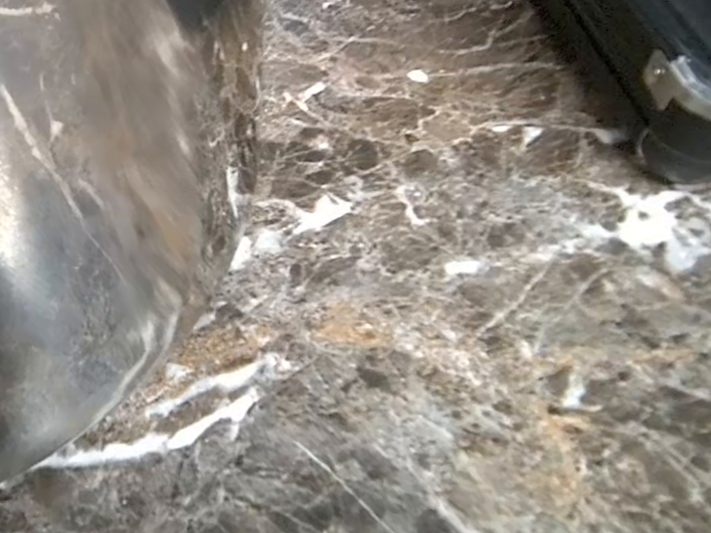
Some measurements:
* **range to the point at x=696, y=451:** 19.4 cm
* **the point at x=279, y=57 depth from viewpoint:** 26.1 cm
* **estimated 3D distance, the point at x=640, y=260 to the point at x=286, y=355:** 10.0 cm
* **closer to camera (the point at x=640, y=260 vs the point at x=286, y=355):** the point at x=286, y=355
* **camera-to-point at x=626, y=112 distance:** 24.6 cm
